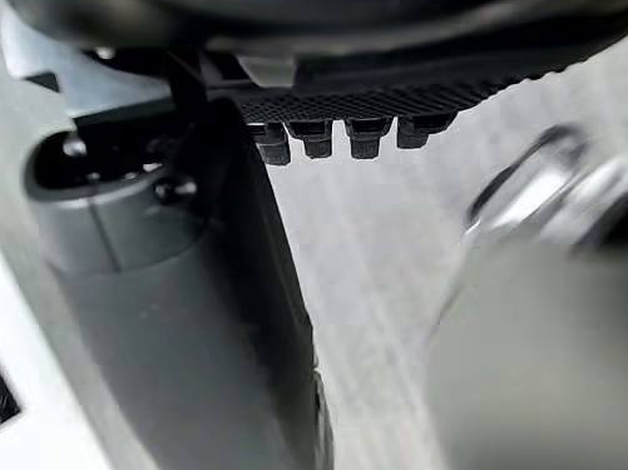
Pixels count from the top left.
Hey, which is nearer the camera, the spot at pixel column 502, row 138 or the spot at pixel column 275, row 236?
spot at pixel column 275, row 236

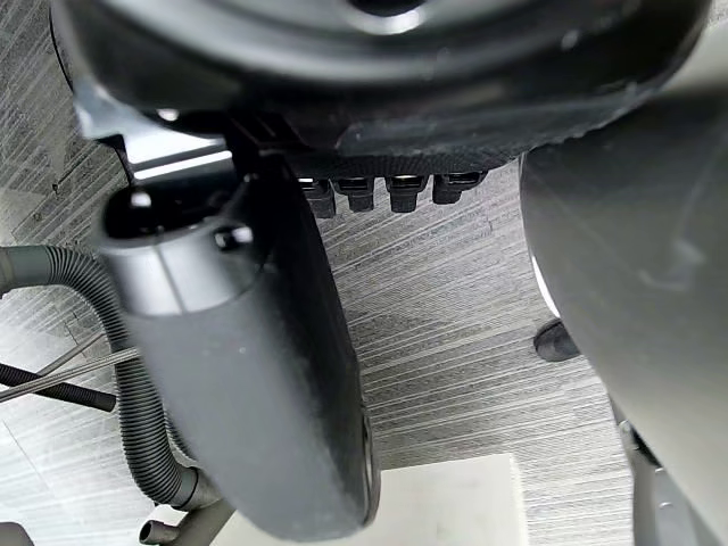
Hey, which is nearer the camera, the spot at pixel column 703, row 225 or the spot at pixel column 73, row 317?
spot at pixel column 703, row 225

